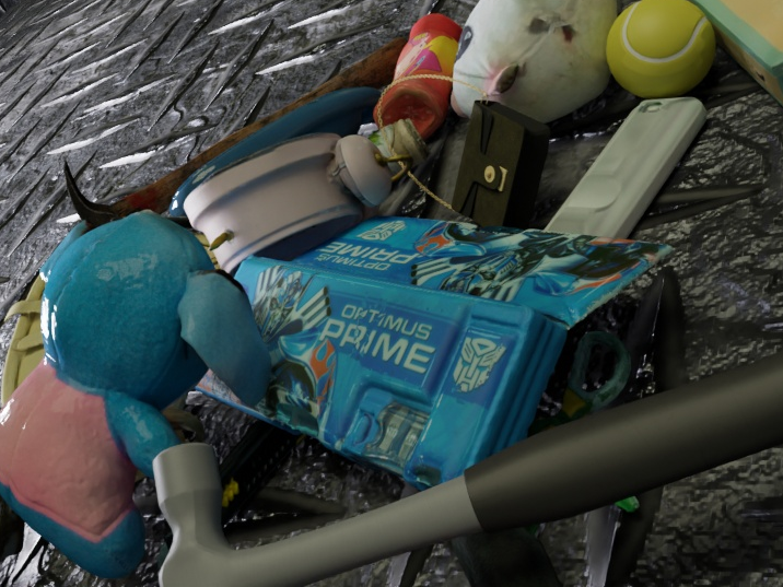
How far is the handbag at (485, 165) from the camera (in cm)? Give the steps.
Edge pixels: (523, 113), (470, 219)
Real span across the line of sight ≈ 8.0 cm
Span in pixels = sqrt((523 - 470)^2 + (219 - 113)^2) = 119 px
Focal length ≈ 1000 px
Depth = focal length * real span / span in pixels = 1000 * 8.0 / 119 = 67.2 cm
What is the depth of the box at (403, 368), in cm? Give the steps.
Edge pixels: (197, 389), (667, 249)
Real span across the line of sight ≈ 26.0 cm
Span in pixels = sqrt((667 - 197)^2 + (389 - 249)^2) = 490 px
Depth = focal length * real span / span in pixels = 1000 * 26.0 / 490 = 53.1 cm
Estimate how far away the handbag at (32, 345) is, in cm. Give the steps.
Edge pixels: (74, 226), (199, 441)
Real span across the line of sight ≈ 17.9 cm
Span in pixels = sqrt((199 - 74)^2 + (441 - 226)^2) = 249 px
Depth = focal length * real span / span in pixels = 1000 * 17.9 / 249 = 71.9 cm
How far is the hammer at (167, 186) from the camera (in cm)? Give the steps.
Edge pixels: (82, 219), (394, 69)
Real span across the line of sight ≈ 30.7 cm
Span in pixels = sqrt((394 - 82)^2 + (219 - 69)^2) = 346 px
Depth = focal length * real span / span in pixels = 1000 * 30.7 / 346 = 88.7 cm
